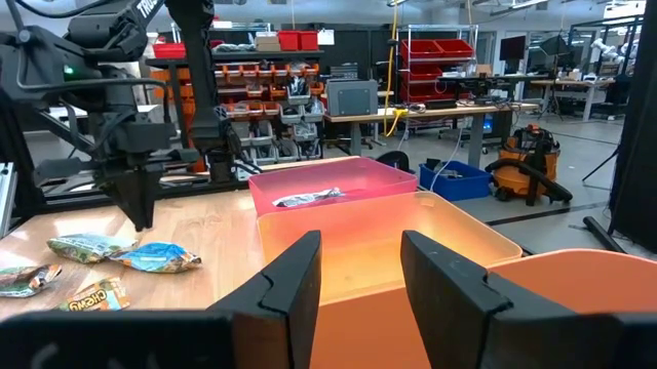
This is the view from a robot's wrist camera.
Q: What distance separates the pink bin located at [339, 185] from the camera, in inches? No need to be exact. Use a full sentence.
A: The distance between the lens and the pink bin located at [339, 185] is 27 in.
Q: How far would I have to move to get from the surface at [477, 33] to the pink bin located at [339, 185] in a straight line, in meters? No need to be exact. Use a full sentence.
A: Measured point to point, the surface at [477, 33] and the pink bin located at [339, 185] are 5.21 m apart.
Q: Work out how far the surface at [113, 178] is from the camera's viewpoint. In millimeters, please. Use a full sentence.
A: The surface at [113, 178] appears at a camera distance of 384 mm.
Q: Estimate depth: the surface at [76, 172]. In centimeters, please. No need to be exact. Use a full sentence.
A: The z-distance from the camera to the surface at [76, 172] is 35 cm.
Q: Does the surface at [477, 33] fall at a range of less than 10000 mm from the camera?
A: yep
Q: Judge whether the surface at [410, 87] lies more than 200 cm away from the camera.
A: yep
